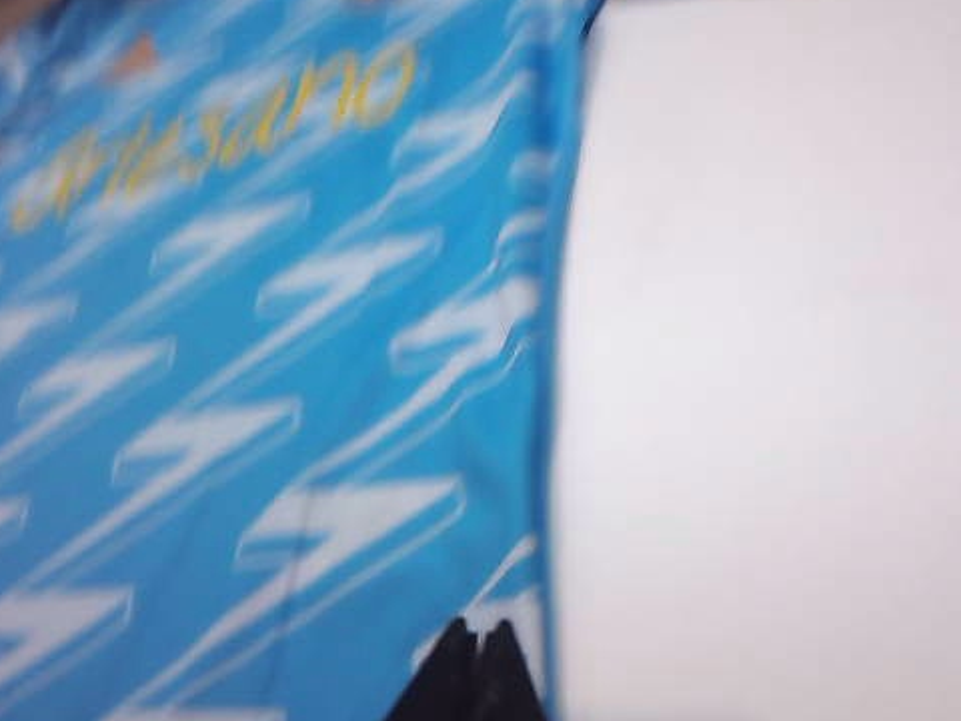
Relative to the TCP, is the jersey off to the right?
Answer: no
Is the jersey beyond where the jaws end up after a 0.24 meters advance along their pointing direction?
Answer: yes
